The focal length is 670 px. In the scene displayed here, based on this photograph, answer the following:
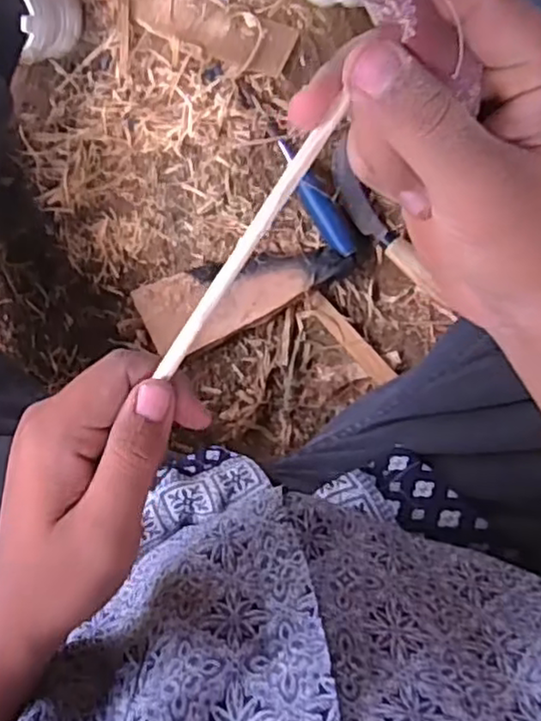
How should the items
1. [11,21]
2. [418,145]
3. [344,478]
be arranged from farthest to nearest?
[11,21]
[344,478]
[418,145]

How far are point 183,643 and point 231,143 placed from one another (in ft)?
1.671

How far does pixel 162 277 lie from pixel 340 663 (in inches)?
17.76

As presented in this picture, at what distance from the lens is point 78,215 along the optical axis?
0.687 meters

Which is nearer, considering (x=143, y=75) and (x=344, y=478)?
(x=344, y=478)

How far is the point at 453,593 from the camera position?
37.7cm

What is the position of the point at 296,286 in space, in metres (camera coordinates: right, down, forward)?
(0.021, -0.073, 0.654)

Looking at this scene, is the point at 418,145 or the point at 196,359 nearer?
the point at 418,145

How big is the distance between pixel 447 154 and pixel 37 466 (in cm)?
18.6

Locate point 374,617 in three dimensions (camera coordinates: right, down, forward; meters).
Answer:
(0.047, 0.123, 0.340)

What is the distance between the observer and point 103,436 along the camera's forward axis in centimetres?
26.4

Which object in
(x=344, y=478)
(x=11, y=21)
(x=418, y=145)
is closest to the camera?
(x=418, y=145)

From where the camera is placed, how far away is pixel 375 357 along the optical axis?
0.662 meters

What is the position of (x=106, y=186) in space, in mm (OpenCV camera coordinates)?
(-180, -190, 692)

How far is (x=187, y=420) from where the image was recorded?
0.918 ft

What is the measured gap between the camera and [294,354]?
673 millimetres

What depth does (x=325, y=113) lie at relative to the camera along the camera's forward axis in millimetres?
224

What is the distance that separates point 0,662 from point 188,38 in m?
0.621

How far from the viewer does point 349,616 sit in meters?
0.337

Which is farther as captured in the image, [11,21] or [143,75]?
[143,75]

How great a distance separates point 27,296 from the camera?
0.691 meters

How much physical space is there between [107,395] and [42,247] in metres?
0.484

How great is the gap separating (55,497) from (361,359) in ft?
1.478
